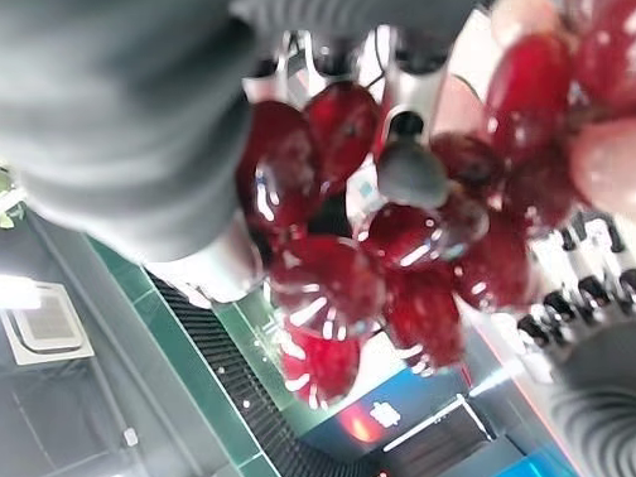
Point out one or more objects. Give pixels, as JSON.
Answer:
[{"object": "red grapes", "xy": [390, 234]}]

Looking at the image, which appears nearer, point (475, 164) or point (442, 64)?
point (442, 64)

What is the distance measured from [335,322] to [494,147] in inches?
3.49

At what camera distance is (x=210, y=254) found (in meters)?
0.083

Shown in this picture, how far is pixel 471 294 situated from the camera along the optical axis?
14.0cm

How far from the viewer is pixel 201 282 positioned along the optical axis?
9.1 centimetres

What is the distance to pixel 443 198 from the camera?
0.369 feet

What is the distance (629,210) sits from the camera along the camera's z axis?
117 mm

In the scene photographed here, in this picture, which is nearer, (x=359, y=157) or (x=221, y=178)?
(x=221, y=178)

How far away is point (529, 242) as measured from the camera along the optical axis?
151mm

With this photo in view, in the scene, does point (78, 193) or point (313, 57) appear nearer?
point (78, 193)

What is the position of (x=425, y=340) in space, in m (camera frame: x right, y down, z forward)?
(0.036, 0.034, 0.140)

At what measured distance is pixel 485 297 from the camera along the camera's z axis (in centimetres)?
13.9

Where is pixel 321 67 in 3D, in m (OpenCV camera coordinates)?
(0.001, -0.050, 0.119)

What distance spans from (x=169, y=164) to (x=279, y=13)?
2.9cm

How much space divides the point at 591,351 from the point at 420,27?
291 millimetres

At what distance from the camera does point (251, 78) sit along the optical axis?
120 millimetres

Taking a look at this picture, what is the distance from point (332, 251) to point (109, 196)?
0.057 m
